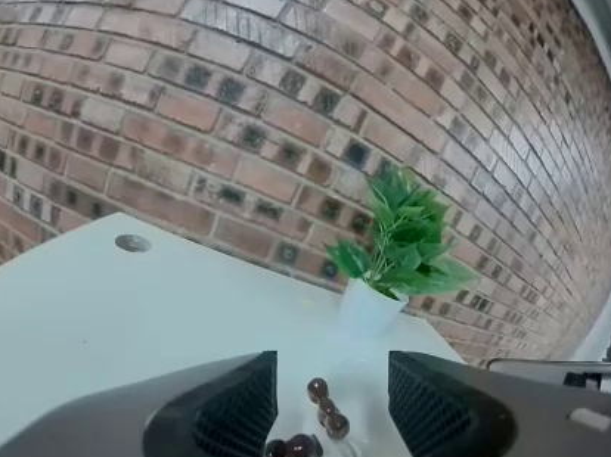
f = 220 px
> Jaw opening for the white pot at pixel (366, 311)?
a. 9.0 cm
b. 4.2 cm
a.
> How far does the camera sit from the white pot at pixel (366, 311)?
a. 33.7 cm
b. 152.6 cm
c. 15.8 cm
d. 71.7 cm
a.
